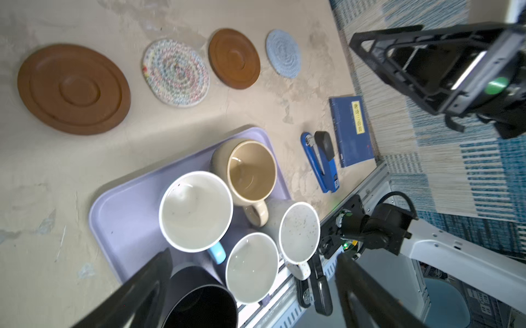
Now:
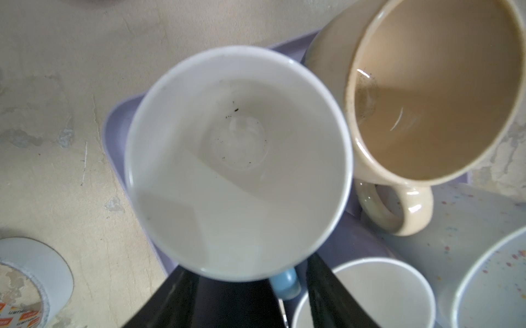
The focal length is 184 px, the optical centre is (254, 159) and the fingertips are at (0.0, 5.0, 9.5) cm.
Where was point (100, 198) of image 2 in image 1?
[73, 268]
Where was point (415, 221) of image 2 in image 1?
[264, 217]
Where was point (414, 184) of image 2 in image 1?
[258, 201]
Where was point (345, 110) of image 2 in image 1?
[228, 183]
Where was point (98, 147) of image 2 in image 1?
[75, 227]
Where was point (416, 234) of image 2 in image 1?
[266, 223]
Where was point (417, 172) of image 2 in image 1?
[258, 197]
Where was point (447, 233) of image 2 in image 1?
[274, 218]
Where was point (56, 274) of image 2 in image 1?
out of view
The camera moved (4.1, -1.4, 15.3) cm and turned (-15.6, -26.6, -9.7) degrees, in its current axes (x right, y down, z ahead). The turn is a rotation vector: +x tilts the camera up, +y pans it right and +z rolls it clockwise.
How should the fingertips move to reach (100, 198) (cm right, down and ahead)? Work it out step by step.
Match in image 1: (73, 268)
Lens distortion: small
With the camera's turn undone = (73, 268) rotated by (15.6, 26.6, 9.7) degrees = (195, 175)
Shift in x = 195 - 100 = 95 px
Pixels from centre = 195 - 254 = -59 px
Depth = (focal length · move right - pixels from centre · move ahead) / shift = (184 · 4.1 - (-59) · 15.3) / 95 = (754.4 - (-902.7)) / 95 = 1657.1 / 95 = 17.4 cm
Right of the camera ≈ -14.5 cm
Down from the camera ≈ 3.5 cm
Offset = (right, down, depth) - fingertips = (-14.5, 3.5, 17.4) - (0.0, 5.0, 9.5) = (-14.5, -1.5, 7.9) cm
Is that point where the fingertips would close? no
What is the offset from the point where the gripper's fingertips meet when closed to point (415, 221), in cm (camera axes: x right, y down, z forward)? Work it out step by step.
Match in image 1: (264, 217)
Lens distortion: small
With the camera's turn undone = (264, 217) rotated by (15.6, 26.6, 9.7) degrees = (349, 177)
Shift in x = 349 - 415 = -66 px
Pixels from centre = 349 - 254 = 95 px
Depth = (focal length · move right - pixels from centre · move ahead) / shift = (184 · 4.1 - 95 · 15.3) / (-66) = (754.4 - 1453.5) / (-66) = -699.1 / (-66) = 10.6 cm
Right of the camera = (x - centre x) · depth / focal length = (415 - 254) · 10.6 / 184 = 9.3 cm
Down from the camera = (y - centre y) · depth / focal length = (221 - 159) · 10.6 / 184 = 3.6 cm
Offset = (right, down, depth) - fingertips = (9.3, 3.6, 10.6) - (0.0, 5.0, 9.5) = (9.3, -1.4, 1.1) cm
Is that point where the fingertips would close? no
